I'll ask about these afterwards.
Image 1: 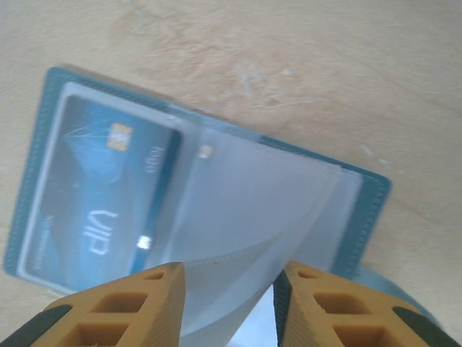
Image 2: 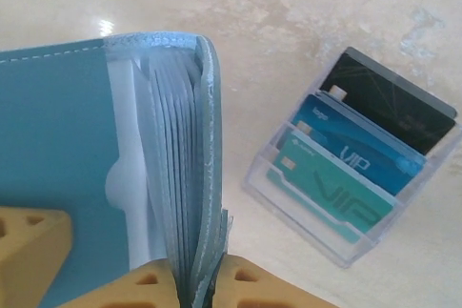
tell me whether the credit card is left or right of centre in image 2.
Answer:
Right
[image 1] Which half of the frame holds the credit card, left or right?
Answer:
Left
